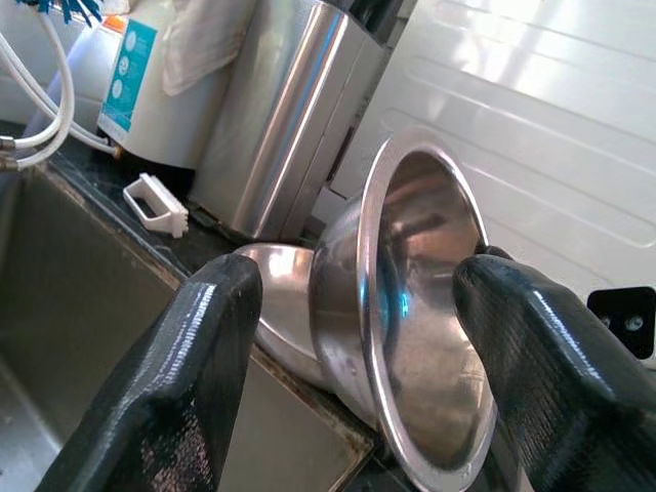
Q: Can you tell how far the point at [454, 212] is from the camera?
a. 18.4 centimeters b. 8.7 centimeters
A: a.
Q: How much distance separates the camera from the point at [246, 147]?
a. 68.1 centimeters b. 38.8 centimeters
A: b.
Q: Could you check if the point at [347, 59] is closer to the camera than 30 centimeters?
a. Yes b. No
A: b.
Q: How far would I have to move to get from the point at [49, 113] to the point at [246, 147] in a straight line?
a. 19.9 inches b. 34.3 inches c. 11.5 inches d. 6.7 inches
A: d.
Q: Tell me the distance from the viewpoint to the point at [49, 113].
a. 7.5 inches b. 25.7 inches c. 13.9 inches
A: c.
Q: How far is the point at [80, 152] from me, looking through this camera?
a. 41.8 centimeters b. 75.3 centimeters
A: a.
